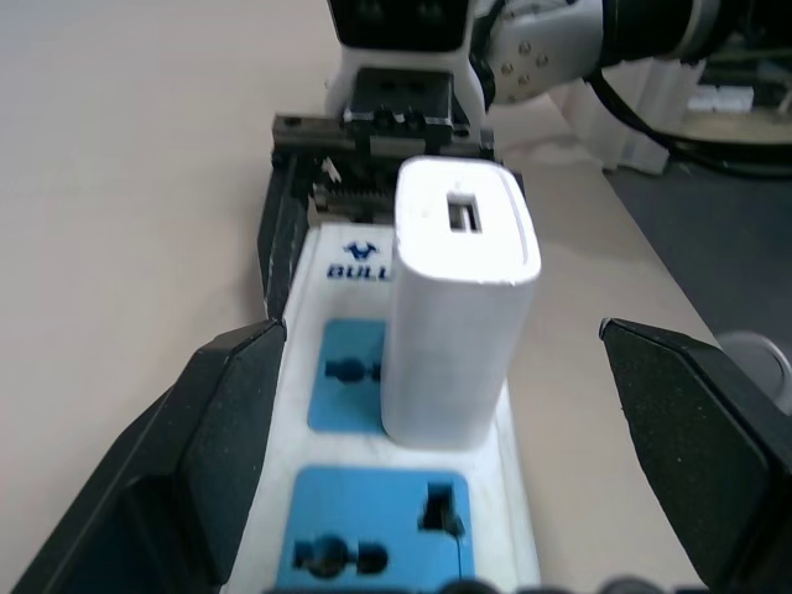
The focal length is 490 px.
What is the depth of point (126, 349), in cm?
16.6
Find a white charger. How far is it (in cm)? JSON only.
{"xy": [465, 248], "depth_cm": 8.6}
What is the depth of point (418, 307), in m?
0.083
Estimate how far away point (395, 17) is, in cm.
15.3
